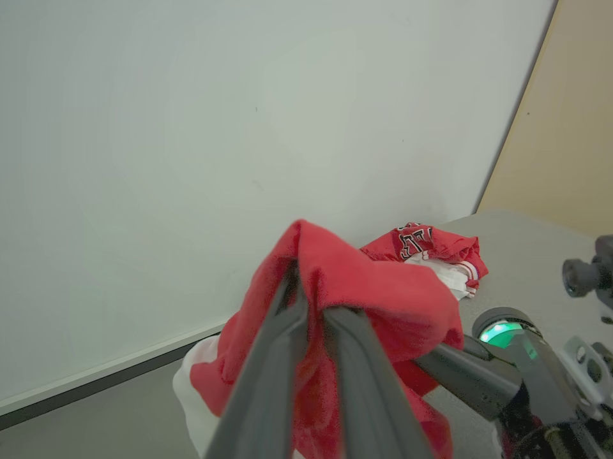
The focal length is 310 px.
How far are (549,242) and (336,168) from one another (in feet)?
1.946

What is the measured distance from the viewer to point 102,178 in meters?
0.515

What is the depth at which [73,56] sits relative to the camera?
0.434 m

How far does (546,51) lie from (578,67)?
15.6 cm

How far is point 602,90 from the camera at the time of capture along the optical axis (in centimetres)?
119.5

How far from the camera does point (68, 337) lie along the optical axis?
57.1 cm

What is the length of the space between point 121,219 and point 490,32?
1307mm

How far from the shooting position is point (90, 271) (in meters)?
0.554

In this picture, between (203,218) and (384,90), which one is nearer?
(203,218)

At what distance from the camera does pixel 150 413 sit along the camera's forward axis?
63.2 centimetres

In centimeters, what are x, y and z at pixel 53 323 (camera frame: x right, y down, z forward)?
(-46.1, 17.1, 54.3)

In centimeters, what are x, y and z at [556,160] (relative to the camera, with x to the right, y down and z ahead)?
(109.9, -30.3, 134.4)

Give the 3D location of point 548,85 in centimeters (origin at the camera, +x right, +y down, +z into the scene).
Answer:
(105.5, -62.9, 133.4)

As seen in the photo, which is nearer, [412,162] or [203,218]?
[203,218]

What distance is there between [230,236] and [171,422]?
0.416 meters

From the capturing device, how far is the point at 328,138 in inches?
31.81

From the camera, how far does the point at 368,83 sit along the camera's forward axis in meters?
0.820

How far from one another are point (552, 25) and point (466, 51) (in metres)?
0.633

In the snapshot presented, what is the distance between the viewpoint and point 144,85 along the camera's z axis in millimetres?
506

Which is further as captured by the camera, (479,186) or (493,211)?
(479,186)

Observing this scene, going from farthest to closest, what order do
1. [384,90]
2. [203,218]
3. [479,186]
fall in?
[479,186] → [384,90] → [203,218]

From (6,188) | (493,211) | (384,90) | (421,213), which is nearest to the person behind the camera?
(6,188)

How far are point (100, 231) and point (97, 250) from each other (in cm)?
3.8
